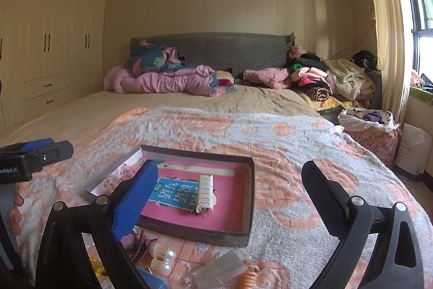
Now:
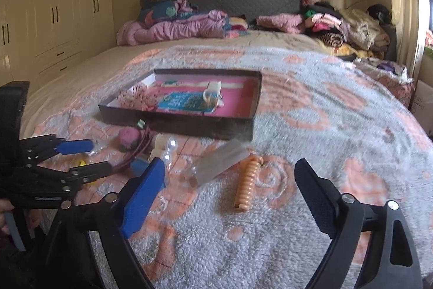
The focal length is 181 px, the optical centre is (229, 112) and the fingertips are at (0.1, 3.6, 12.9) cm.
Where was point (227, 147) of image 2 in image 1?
[224, 259]
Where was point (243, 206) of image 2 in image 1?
out of view
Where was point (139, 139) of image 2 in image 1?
[135, 244]
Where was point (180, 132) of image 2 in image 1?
[175, 235]
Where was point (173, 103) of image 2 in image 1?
[164, 195]
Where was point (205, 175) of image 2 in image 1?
[205, 284]
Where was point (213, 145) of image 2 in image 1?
[210, 252]
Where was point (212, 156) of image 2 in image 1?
[211, 269]
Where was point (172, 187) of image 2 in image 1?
out of view
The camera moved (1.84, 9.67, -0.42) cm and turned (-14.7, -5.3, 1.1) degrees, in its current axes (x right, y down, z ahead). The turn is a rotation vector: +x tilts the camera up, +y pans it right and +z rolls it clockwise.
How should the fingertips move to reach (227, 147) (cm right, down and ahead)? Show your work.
Match in image 1: (224, 259)
Lens distortion: too large to triangulate
Depth ≈ 22.2 cm
Right of the camera = (x − centre x) × depth ÷ focal length = (227 − 229) × 22.2 ÷ 181 = -0.2 cm
Down from the camera = (y − centre y) × depth ÷ focal length = (147 − 112) × 22.2 ÷ 181 = 4.3 cm
From the fingertips = (right, down, depth) − fingertips = (-0.2, 4.3, 22.2) − (0.1, 3.6, 12.9) = (-0.3, 0.7, 9.3) cm
Between the fingers? no
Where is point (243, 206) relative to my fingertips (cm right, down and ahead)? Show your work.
Match in image 1: out of view, so can't triangulate
Depth ≈ 16.3 cm
Right of the camera ≈ 1.4 cm
Down from the camera ≈ 9.4 cm
From the fingertips = (right, down, depth) − fingertips = (1.4, 9.4, 16.3) − (0.1, 3.6, 12.9) = (1.3, 5.8, 3.4) cm
Between the fingers? no
